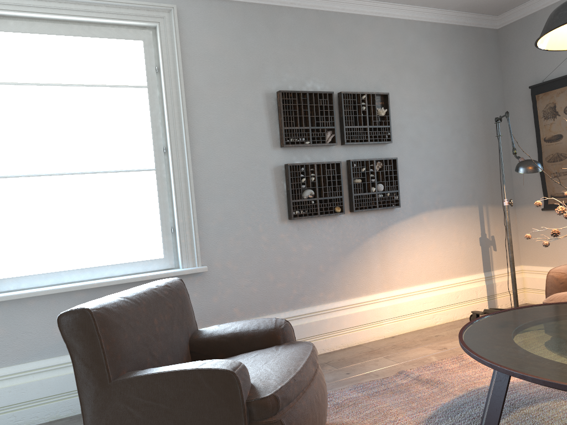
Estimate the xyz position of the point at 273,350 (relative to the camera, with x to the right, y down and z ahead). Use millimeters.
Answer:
(-48, 666, 2316)

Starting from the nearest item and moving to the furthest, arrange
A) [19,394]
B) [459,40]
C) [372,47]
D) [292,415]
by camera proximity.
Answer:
[292,415] → [19,394] → [372,47] → [459,40]

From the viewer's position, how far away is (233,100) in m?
3.53

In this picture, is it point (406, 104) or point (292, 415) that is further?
point (406, 104)

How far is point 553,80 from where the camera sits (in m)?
4.23

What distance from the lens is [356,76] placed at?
13.1 ft

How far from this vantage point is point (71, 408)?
2933mm

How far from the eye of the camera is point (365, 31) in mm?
4061

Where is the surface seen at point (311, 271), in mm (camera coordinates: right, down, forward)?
(213, 473, 3734)

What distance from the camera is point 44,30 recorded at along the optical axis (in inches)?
120

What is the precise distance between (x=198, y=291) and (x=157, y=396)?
1.52 metres

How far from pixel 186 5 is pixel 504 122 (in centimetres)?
315

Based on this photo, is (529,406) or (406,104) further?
(406,104)

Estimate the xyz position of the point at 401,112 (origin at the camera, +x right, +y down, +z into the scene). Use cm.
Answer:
(101, -83, 419)

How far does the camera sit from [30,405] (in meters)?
2.84

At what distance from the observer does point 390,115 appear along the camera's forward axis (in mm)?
4048

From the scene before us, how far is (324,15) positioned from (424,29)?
3.39ft

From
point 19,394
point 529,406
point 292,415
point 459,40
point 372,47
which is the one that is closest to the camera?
point 292,415

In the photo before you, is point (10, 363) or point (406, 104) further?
point (406, 104)

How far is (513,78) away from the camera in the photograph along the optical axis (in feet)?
15.2

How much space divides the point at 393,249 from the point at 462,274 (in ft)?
2.62

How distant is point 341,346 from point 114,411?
86.3 inches

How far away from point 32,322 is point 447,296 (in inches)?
126
